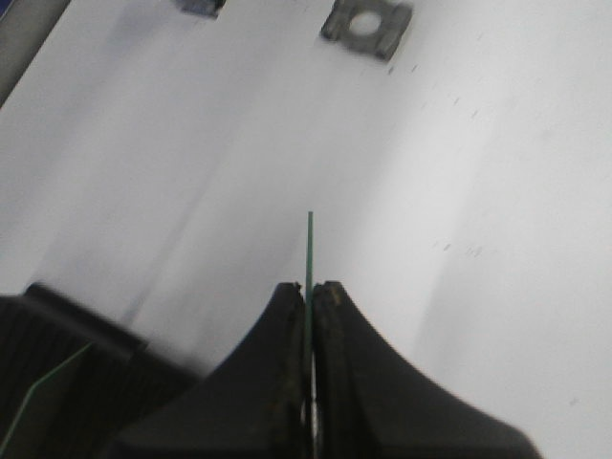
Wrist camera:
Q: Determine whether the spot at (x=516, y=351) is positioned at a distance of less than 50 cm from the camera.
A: Yep.
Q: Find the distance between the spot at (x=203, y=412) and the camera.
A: ~6.3 cm.
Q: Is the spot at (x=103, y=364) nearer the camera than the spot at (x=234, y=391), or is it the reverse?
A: The spot at (x=234, y=391).
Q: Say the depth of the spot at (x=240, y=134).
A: ~32.1 cm.
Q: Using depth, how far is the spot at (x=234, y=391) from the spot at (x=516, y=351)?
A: ~21.8 cm.
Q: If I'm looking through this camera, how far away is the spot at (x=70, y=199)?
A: ~32.6 cm.
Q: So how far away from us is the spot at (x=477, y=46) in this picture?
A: ~31.0 cm.
